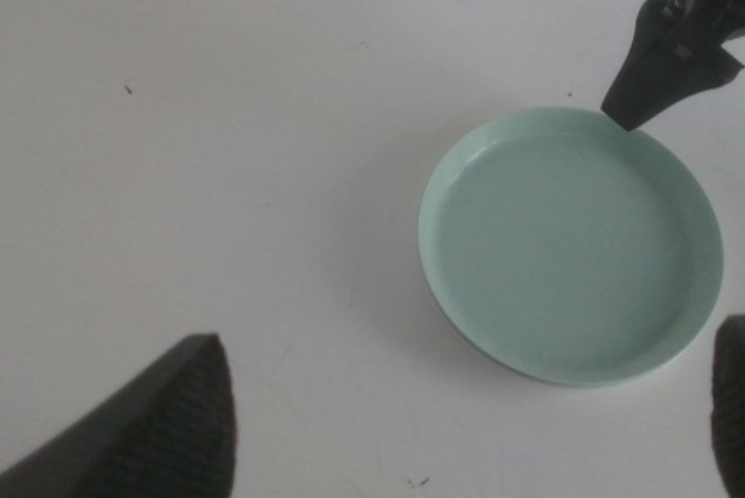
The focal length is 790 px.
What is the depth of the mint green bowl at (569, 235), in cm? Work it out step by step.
Real span ≈ 18.7 cm
Edge pixels: (431, 177), (708, 315)
Span in the image = √((708 - 431)² + (315 - 177)²) = 309 px
Distance from the camera = focal length × real span / span in the image = 790 × 18.7 / 309 = 47.8 cm
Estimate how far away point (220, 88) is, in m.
0.567
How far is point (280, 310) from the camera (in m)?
0.480
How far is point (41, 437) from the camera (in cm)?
43.5
